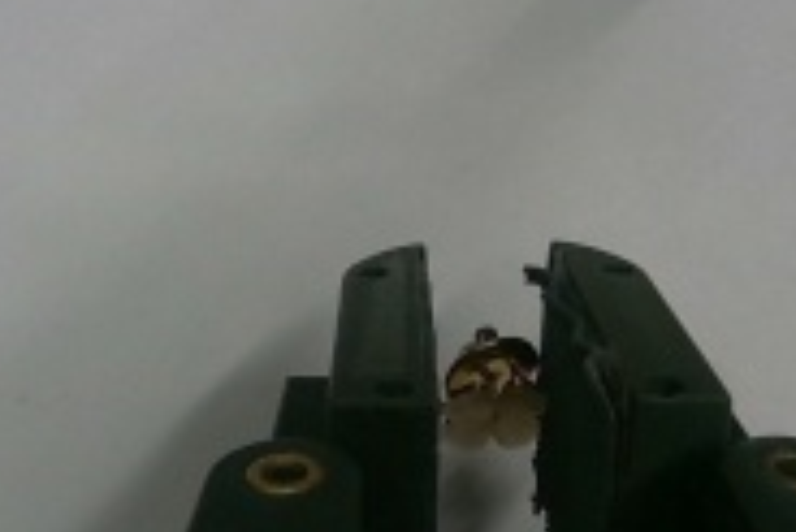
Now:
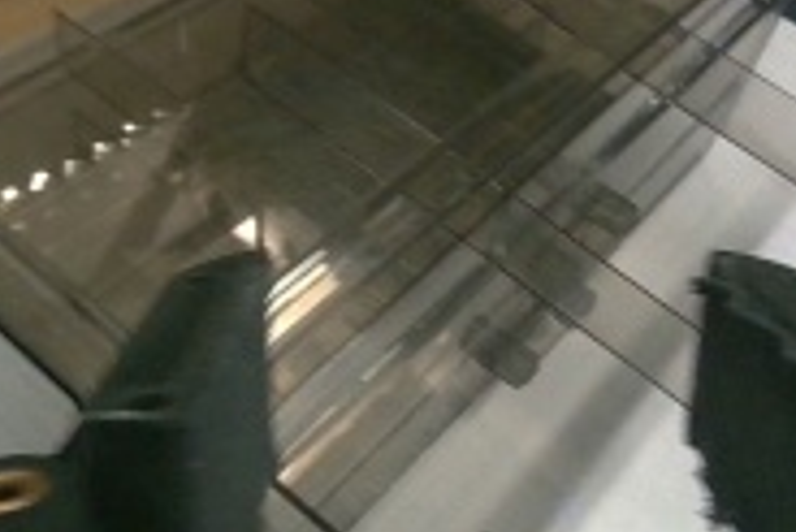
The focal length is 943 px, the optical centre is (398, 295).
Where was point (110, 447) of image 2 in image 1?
on the gripper
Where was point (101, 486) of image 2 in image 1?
on the gripper
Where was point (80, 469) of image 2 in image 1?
on the gripper
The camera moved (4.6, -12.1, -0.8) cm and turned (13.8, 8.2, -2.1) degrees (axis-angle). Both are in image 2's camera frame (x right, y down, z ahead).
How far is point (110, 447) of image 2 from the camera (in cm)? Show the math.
Match in image 1: it moves with the camera, so can't triangulate
Depth by eye: about 7.2 cm
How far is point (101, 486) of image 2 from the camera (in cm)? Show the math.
Match in image 1: it moves with the camera, so can't triangulate
Depth by eye: about 7.3 cm
